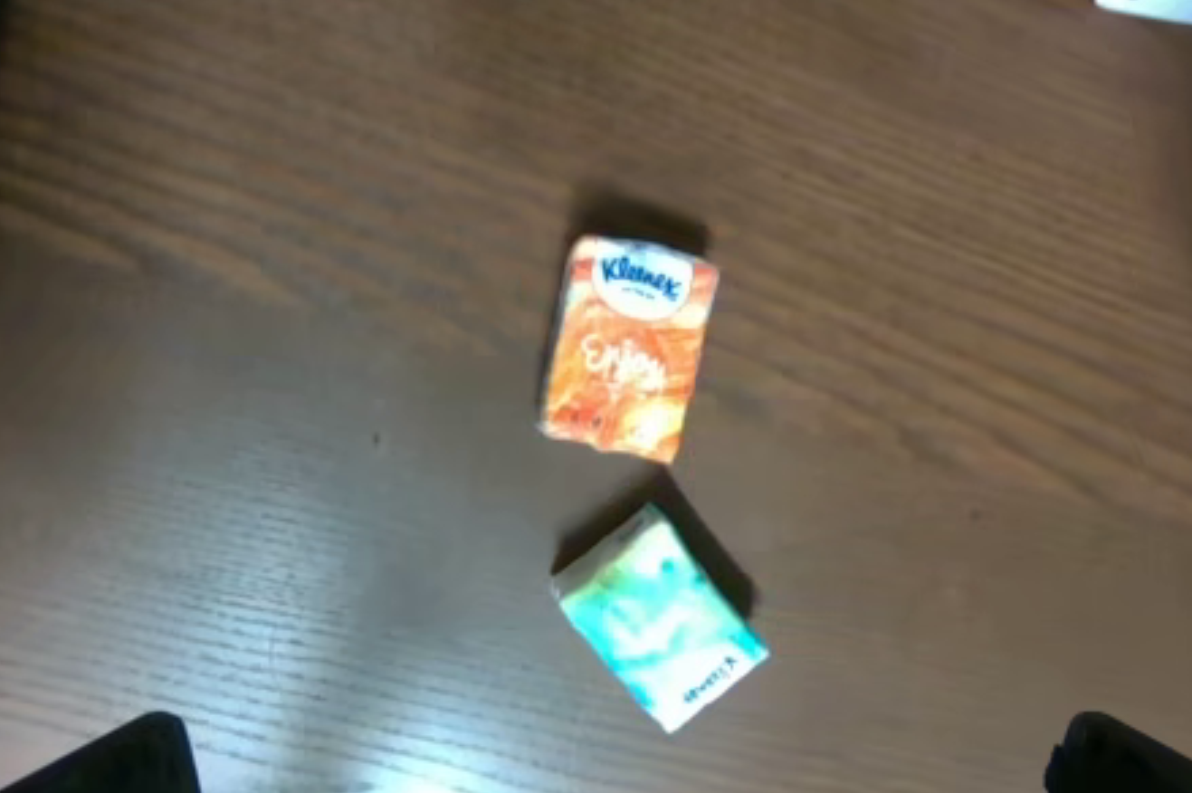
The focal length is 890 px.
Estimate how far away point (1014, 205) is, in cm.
36.6
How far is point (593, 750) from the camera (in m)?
0.37
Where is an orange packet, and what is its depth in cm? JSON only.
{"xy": [642, 289], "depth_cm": 31.1}
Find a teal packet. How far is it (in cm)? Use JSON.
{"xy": [672, 639], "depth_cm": 33.5}
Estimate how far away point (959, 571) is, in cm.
39.2
